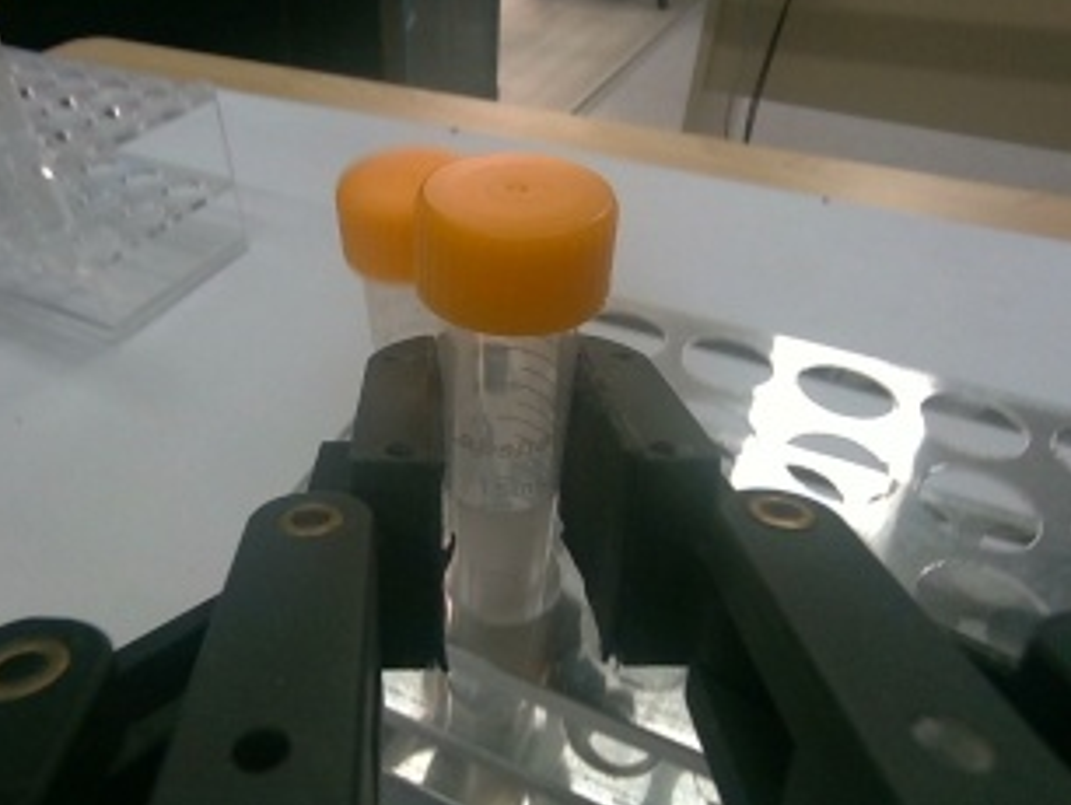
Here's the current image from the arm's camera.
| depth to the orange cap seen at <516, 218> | 7.1 centimetres. |
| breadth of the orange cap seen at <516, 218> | 1.8 centimetres. |
